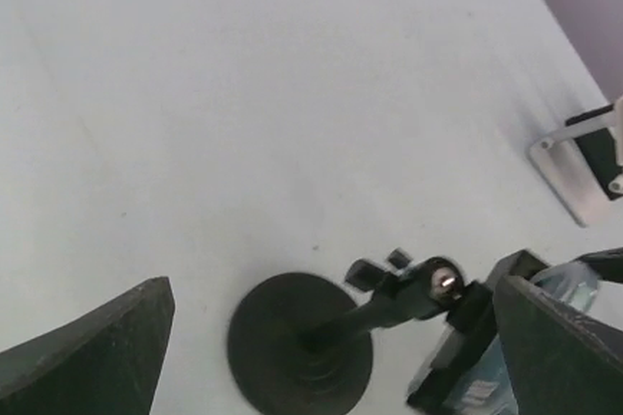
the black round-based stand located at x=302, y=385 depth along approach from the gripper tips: 7 centimeters
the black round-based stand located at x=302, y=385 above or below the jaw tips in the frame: below
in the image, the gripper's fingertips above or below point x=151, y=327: above
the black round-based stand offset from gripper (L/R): left: 2 centimeters
